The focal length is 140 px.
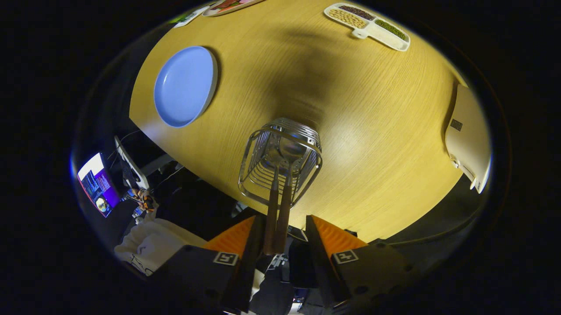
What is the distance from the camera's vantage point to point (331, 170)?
0.240 meters

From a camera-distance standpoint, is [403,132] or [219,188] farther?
[219,188]

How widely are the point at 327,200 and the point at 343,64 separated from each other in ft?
0.933

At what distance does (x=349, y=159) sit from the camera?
0.726 ft

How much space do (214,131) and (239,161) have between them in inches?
3.45

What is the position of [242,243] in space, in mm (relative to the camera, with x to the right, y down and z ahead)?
(-30, 65, 84)

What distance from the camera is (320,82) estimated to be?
0.171 metres

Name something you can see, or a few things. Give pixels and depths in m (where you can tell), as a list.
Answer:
- blue plate (185,85): 0.204 m
- table (377,131): 0.185 m
- lit screen (97,184)
- wire cutlery holder (252,150)
- pale flat board (469,136)

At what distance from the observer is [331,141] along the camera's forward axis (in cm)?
21.4

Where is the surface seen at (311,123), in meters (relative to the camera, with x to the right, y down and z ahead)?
(0.041, -0.069, 0.207)

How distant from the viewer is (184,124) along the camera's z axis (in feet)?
0.751

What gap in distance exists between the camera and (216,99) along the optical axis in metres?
0.219

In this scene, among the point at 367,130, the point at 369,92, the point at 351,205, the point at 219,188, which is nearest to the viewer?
the point at 369,92

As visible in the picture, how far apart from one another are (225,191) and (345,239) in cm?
32.2

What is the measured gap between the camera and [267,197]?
314mm

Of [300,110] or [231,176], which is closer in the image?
[300,110]

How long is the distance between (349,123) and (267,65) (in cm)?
16.3

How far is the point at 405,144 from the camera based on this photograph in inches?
7.06
